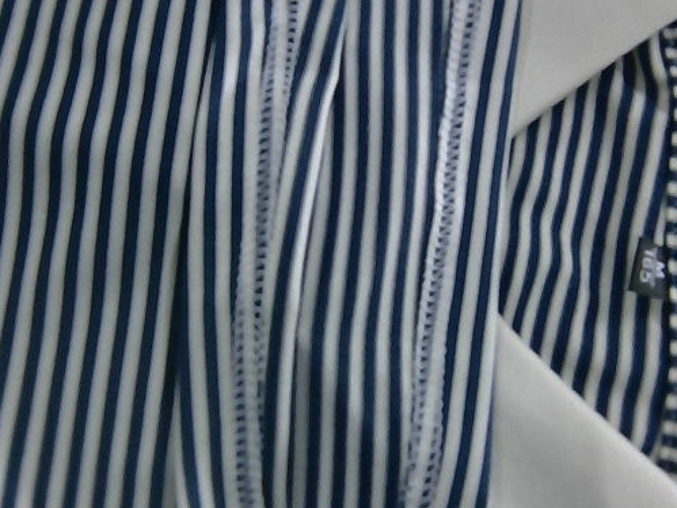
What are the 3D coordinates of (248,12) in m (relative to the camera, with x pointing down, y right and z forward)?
(-0.060, -0.022, 0.154)

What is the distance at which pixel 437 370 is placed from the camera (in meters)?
0.152

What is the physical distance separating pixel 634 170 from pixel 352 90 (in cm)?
7.9

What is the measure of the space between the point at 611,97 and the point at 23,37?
0.497ft

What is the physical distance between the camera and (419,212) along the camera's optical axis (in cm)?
15.5

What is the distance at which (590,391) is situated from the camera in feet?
0.532

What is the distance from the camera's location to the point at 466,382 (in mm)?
151

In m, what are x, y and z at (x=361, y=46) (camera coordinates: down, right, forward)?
(-0.053, 0.006, 0.158)

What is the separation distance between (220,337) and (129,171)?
0.145 feet

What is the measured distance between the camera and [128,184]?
147mm

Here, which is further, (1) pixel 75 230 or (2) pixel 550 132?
(2) pixel 550 132

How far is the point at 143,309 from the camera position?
14.5 centimetres

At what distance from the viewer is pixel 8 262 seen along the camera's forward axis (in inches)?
5.59

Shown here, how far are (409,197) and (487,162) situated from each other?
2.4cm

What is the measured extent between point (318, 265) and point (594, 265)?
74mm

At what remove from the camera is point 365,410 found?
0.146m

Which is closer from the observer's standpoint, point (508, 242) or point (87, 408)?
point (87, 408)

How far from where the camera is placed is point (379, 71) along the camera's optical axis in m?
0.158

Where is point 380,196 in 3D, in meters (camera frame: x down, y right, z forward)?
(-0.014, 0.010, 0.154)

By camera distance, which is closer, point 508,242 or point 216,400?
point 216,400

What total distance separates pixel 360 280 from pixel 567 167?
0.066 m
